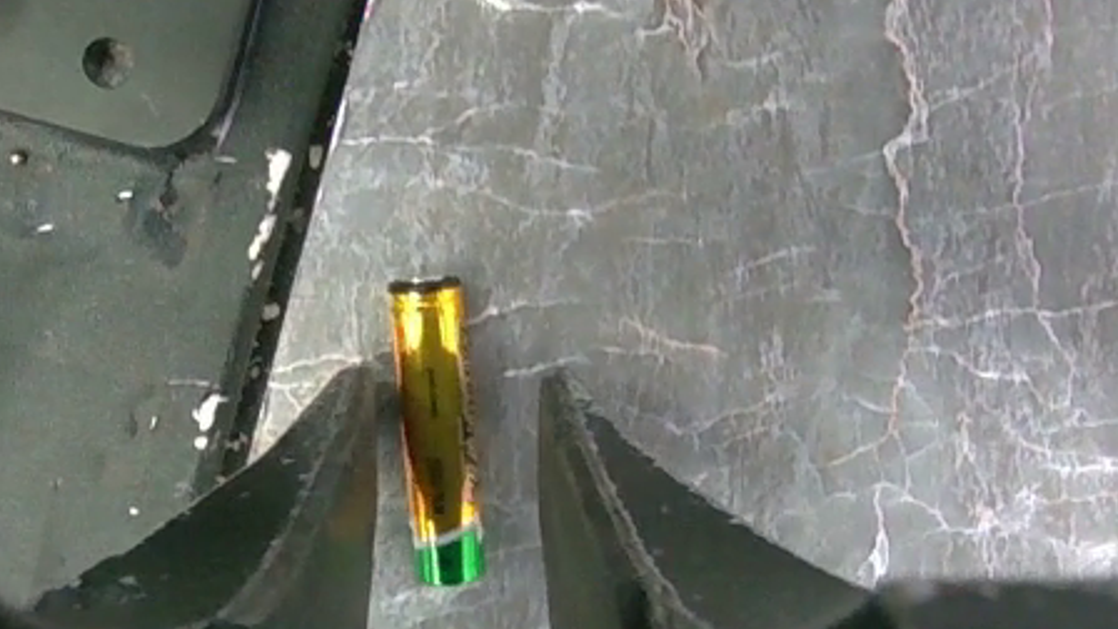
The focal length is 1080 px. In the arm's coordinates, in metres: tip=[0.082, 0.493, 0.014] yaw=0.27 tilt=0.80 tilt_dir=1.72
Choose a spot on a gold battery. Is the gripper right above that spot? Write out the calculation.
Gold battery: at (425, 300)
Where the gripper would land: (456, 386)
Gap right in the image ≈ -0.005 m
Gap up in the image ≈ 0.013 m
Image right, in the arm's axes = (cos(yaw), sin(yaw)) = (cos(0.27), sin(0.27)) = (0.964, 0.267)
Image up, in the arm's axes = (-sin(yaw), cos(yaw)) = (-0.267, 0.964)
Move = gap right × image right + gap up × image up = -0.005 × (0.964, 0.267) + 0.013 × (-0.267, 0.964) = (-0.008, 0.011) m
Target = tip + move = (0.082, 0.493) + (-0.008, 0.011) = (0.074, 0.504) m
Length of the move = √((-0.008)² + 0.011²) = 0.014 m
Lined up (within 0.02 m)? 0.014 < 0.02, so yes
